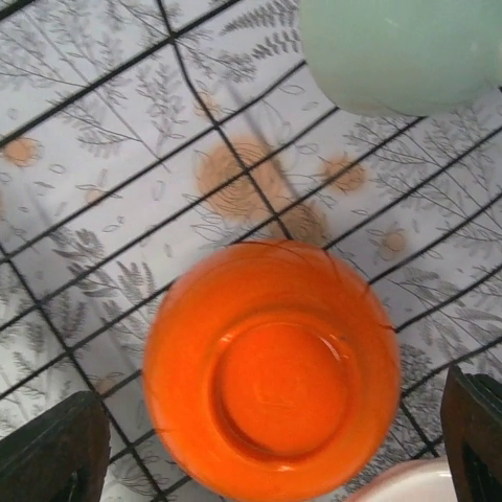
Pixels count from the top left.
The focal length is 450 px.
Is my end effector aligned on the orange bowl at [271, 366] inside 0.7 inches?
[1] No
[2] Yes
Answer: [1] No
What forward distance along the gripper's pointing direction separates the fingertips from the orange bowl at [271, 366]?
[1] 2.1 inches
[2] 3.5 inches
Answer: [1] 2.1 inches
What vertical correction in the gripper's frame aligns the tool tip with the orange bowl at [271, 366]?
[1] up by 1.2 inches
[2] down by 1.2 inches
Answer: [2] down by 1.2 inches
